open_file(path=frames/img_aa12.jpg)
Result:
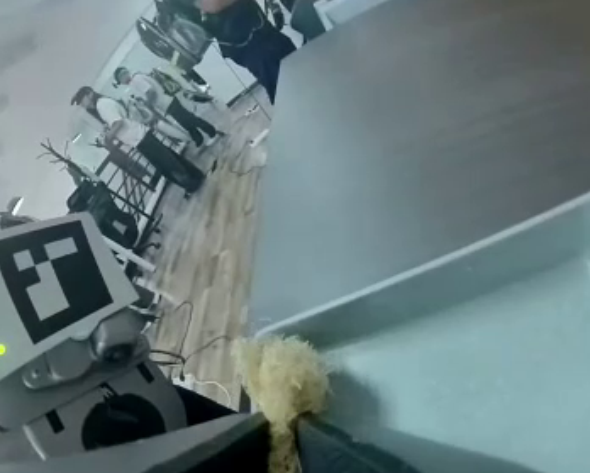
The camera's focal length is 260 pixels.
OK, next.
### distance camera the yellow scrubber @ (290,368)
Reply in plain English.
About 101 mm.

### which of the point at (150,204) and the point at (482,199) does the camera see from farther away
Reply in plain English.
The point at (150,204) is further.

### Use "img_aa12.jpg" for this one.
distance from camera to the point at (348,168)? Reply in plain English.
It's 231 mm away.

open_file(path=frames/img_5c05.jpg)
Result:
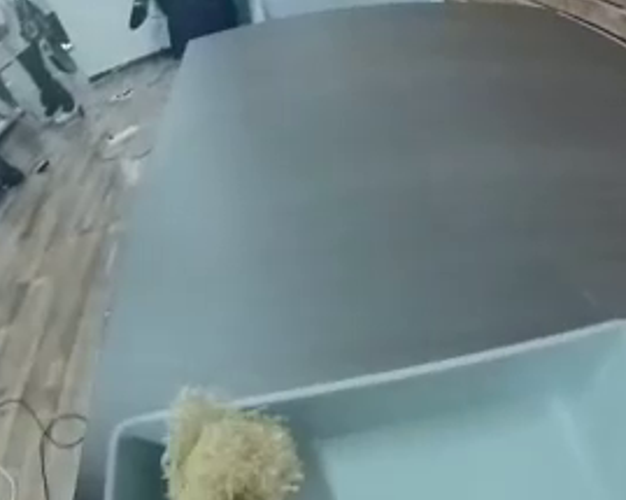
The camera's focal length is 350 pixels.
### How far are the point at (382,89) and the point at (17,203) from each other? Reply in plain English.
My estimate is 2503 mm.

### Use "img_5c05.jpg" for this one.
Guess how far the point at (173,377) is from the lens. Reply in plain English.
The depth is 151 mm.

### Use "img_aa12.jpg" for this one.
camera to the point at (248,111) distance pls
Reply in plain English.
About 3342 mm.

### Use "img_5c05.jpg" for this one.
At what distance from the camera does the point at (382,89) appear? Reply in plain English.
Depth: 369 mm.

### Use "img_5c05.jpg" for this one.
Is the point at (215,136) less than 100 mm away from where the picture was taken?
Nope

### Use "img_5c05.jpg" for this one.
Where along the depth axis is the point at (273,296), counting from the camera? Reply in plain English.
Roughly 185 mm.

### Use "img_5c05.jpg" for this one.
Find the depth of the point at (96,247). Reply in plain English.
Depth: 1407 mm.

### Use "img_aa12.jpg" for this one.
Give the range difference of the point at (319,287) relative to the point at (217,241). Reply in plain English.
-1701 mm, approximately.

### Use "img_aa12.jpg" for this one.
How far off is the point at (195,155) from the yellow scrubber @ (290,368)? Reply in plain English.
Just about 4073 mm.

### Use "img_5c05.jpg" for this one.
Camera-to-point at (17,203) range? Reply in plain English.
Looks like 1867 mm.

